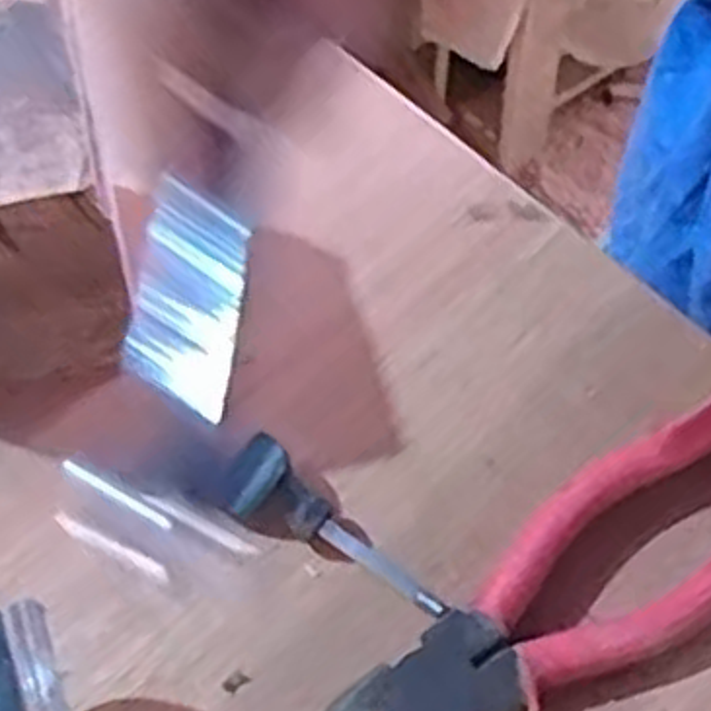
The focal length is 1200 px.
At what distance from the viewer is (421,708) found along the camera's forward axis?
0.311m

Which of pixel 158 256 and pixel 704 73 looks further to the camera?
pixel 704 73

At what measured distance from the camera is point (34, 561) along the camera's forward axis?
0.340 m

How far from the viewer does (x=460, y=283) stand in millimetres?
402

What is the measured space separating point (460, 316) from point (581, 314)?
4.0cm

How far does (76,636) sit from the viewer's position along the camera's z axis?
33.0 cm

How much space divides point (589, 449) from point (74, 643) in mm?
163

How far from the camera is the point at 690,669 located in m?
0.331

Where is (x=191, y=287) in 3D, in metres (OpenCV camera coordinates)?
(-0.028, -0.011, 0.202)

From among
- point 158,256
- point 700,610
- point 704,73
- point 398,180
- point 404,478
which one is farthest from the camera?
point 704,73

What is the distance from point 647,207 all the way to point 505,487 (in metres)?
0.158

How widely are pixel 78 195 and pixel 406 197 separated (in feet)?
0.459

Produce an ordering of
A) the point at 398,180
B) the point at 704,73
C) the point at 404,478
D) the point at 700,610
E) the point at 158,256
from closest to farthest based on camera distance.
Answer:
the point at 158,256
the point at 700,610
the point at 404,478
the point at 398,180
the point at 704,73

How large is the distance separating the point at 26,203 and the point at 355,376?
12.0cm

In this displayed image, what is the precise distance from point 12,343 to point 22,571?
67 millimetres

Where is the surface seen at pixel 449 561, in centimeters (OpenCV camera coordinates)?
(2.7, 6.0, 34.5)

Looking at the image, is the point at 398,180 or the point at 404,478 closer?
the point at 404,478

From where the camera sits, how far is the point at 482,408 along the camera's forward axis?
0.375 m

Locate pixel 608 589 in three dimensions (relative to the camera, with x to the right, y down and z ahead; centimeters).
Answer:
(7.3, 6.8, 34.4)

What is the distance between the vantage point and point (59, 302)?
1.131 ft

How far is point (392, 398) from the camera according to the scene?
37.6cm

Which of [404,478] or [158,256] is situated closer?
[158,256]

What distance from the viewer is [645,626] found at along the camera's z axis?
1.065 feet
